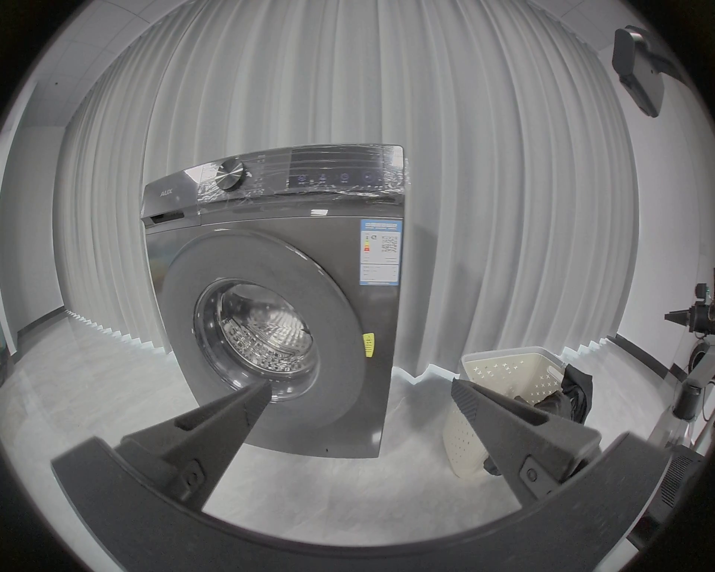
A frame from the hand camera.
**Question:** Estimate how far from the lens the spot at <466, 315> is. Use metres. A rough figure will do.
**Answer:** Maybe 0.80 metres.

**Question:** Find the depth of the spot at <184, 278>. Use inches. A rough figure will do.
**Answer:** 12 inches, roughly.

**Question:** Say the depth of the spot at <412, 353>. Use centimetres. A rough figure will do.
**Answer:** I'd say 88 centimetres.

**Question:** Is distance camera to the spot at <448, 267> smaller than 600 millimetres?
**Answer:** no

